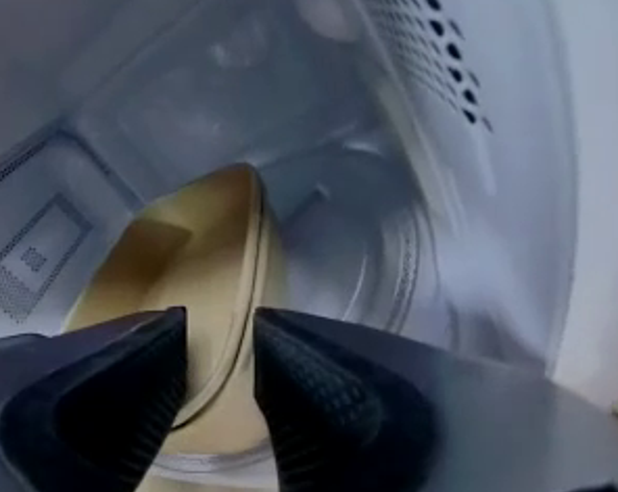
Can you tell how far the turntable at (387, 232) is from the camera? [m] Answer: approximately 0.190 metres
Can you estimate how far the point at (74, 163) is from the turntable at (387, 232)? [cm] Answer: approximately 31.9 centimetres
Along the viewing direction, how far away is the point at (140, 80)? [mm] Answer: approximately 232 millimetres
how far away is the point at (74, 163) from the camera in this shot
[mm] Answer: approximately 273 millimetres
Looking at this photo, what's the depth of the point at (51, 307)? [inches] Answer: approximately 9.2 inches
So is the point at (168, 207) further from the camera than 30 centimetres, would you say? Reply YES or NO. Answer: NO
